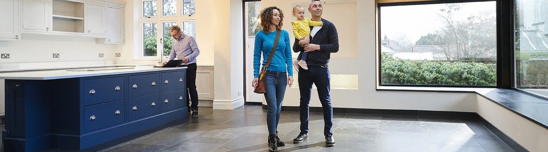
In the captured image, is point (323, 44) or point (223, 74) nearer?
point (323, 44)

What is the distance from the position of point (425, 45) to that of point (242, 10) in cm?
306

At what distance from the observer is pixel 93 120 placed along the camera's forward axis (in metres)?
3.88

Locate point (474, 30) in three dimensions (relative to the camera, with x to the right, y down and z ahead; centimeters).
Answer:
(290, -66, 579)

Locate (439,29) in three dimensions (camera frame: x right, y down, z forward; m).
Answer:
(2.48, -0.69, 5.97)

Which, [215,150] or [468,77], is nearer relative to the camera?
[215,150]

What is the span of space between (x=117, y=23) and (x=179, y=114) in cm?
324

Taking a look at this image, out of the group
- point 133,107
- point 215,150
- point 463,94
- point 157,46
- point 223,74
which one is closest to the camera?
point 215,150

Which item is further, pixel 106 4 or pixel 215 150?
pixel 106 4

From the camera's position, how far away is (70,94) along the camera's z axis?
372 cm

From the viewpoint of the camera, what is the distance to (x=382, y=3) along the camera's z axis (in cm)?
618

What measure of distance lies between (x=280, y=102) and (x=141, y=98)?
78.0 inches

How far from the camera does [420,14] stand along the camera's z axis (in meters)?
6.06

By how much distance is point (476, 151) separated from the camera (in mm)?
3490

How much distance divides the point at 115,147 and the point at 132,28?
458cm

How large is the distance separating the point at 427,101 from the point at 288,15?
2.40m

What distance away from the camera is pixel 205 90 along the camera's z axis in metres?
6.95

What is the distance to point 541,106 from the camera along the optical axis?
3.75 metres

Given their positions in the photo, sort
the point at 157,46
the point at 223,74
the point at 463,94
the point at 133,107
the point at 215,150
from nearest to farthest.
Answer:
the point at 215,150
the point at 133,107
the point at 463,94
the point at 223,74
the point at 157,46

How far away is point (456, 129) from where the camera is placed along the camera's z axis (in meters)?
4.56

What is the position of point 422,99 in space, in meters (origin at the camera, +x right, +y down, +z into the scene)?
(2.10, 0.34, 5.65)

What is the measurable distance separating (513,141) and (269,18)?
7.99 feet

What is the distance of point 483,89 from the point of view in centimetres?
559
